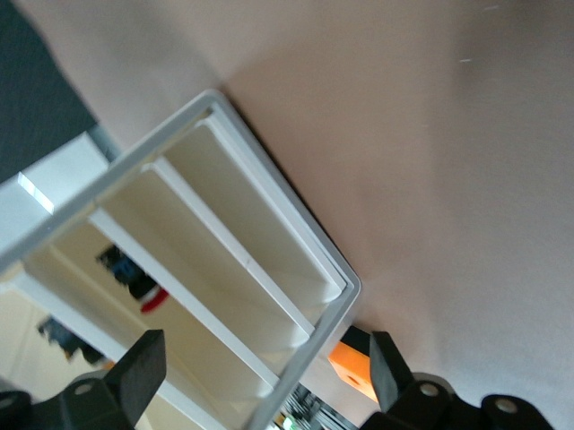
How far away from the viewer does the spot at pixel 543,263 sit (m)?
0.233 m.
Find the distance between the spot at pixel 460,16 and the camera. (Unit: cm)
16.5 cm.
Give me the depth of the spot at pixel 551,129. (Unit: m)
0.174 m.
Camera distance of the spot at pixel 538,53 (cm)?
15.6 cm.
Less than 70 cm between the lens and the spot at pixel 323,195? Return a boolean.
True
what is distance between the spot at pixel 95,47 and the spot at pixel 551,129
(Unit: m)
0.508 m.
